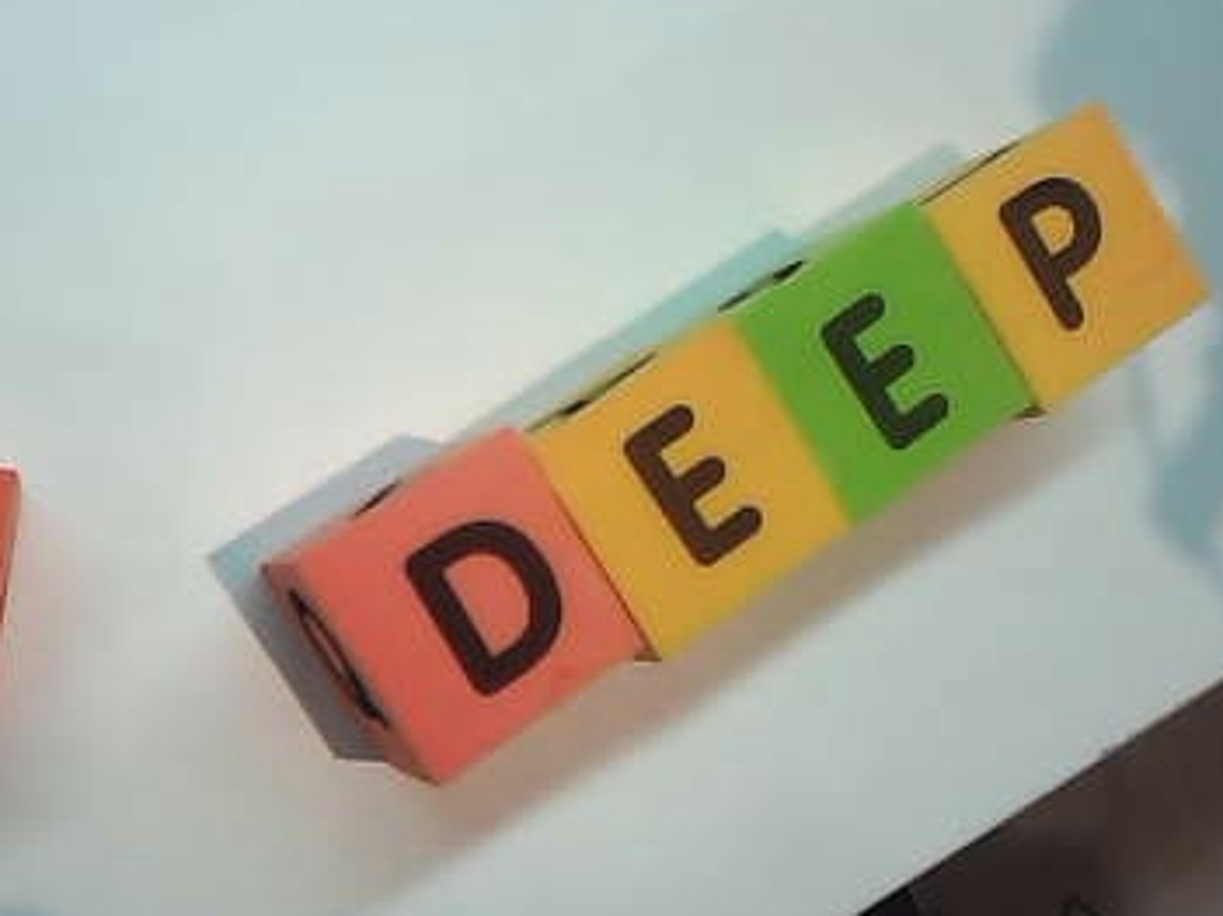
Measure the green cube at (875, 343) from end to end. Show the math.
True size ≈ 5.1 cm
Opposite edges: (819, 249), (945, 461)
Size in the image = sqrt((945 - 819)^2 + (461 - 249)^2) = 247 px
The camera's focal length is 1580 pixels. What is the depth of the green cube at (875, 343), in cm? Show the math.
Depth = focal length * true size / size in the image = 1580 * 5.1 / 247 = 32.6 cm
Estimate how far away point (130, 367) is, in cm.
33.6
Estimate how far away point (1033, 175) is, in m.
0.338
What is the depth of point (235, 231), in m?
0.344
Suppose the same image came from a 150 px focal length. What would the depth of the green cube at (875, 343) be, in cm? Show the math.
Depth = focal length * true size / size in the image = 150 * 5.1 / 247 = 3.1 cm
